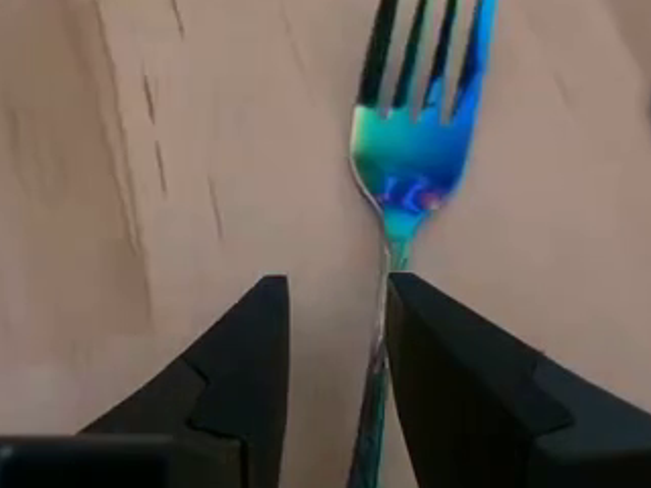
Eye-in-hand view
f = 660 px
I want to know how far the blue iridescent fork is from the camera. Use millimeters. Return JSON. -> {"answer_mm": 131}
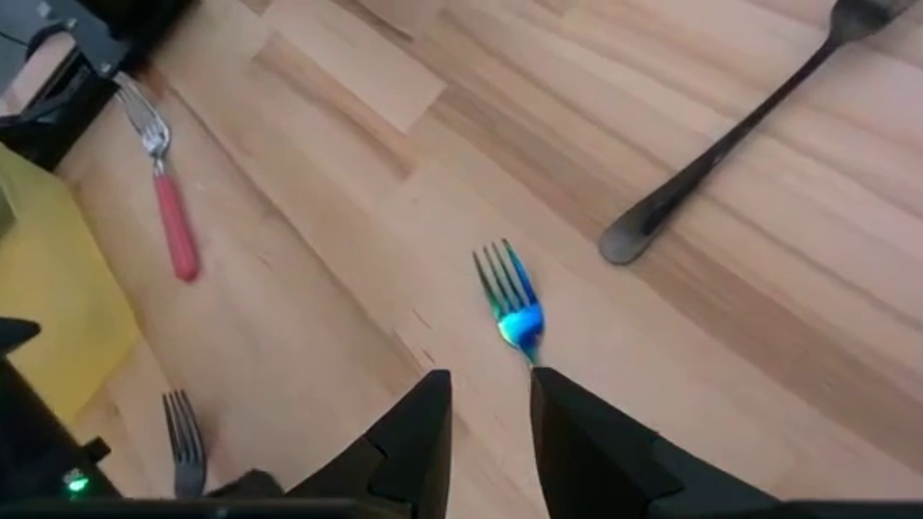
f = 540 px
I want to know how far the dark slim utensil at <623, 238> is from the camera. Use millimeters. Return JSON. -> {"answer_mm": 261}
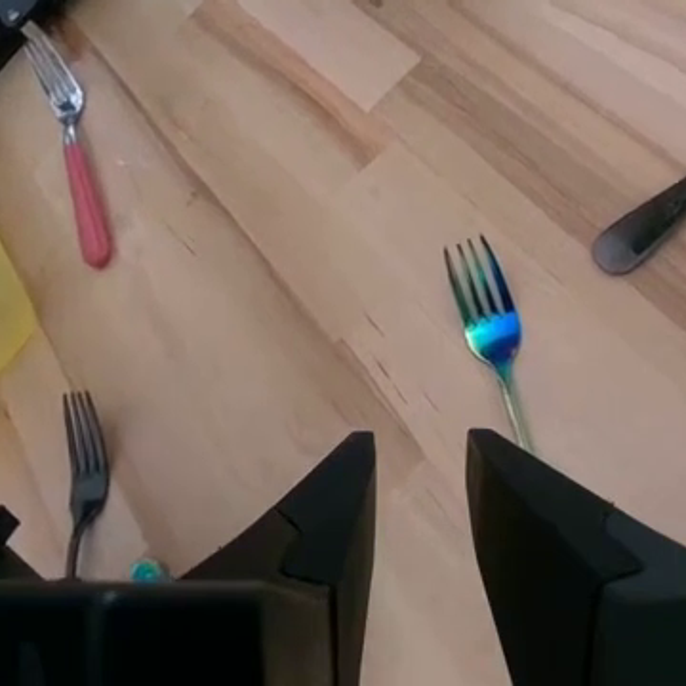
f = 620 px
I want to know how far the blue iridescent fork at <484, 303> is from the camera. Use millimeters. Return JSON. -> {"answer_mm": 272}
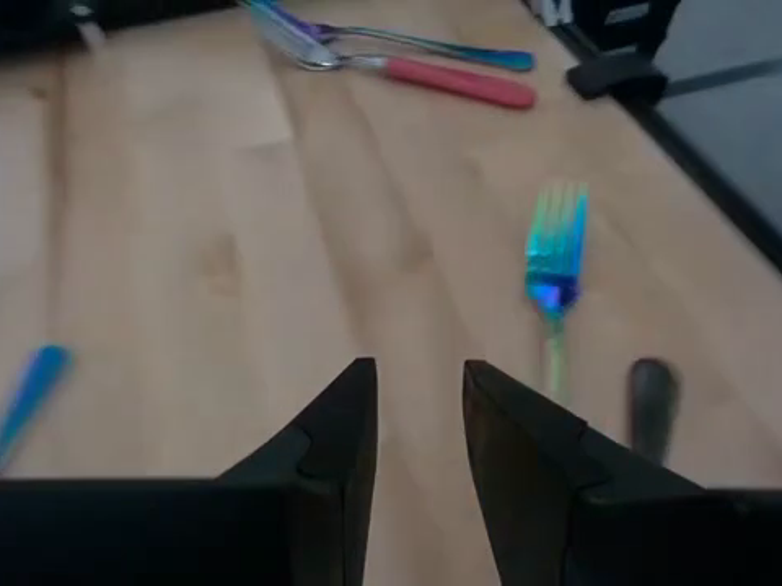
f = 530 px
I want to know how far the blue-teal fork at <561, 214> is from the camera. Use millimeters. Return JSON. -> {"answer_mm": 271}
